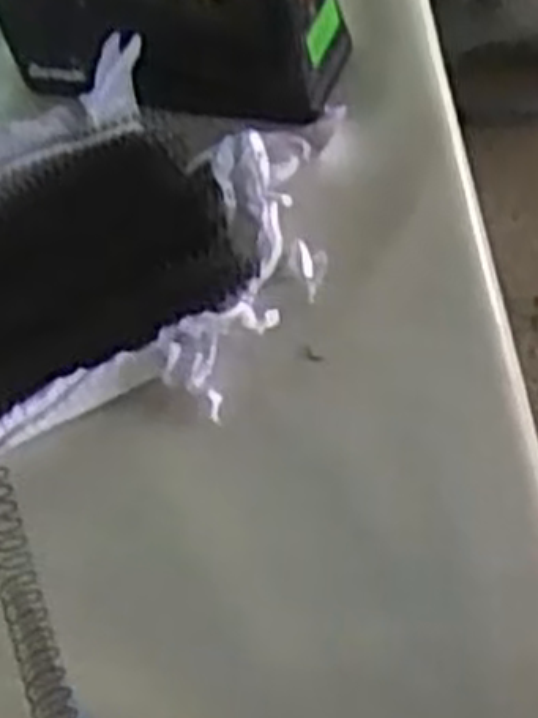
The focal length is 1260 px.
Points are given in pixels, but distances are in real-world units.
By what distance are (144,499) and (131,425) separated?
0.146 ft

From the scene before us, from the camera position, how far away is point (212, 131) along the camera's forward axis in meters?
0.736

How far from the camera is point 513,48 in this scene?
1.772 m

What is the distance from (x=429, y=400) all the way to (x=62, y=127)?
0.928 ft

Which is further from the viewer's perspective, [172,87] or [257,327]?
[172,87]

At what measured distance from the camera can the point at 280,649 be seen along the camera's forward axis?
541 mm

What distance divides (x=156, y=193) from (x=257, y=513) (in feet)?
0.700

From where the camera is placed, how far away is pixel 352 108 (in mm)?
728

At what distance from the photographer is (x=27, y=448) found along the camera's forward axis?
2.064 feet

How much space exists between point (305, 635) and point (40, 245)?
0.271 meters

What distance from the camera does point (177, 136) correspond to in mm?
737

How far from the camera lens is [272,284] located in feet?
2.187

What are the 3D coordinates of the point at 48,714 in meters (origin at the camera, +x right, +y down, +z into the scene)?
(-0.057, 0.093, 0.333)

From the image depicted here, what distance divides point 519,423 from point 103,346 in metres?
0.219

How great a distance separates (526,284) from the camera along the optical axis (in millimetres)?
1606

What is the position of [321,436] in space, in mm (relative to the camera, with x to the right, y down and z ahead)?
(25, 37, 601)

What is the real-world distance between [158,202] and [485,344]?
0.199 m

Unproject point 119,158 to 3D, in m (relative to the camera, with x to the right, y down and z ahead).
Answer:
(-0.085, -0.114, 0.722)

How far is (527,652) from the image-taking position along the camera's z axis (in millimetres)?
525

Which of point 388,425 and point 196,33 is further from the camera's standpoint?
point 196,33

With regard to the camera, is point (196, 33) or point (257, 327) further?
point (196, 33)
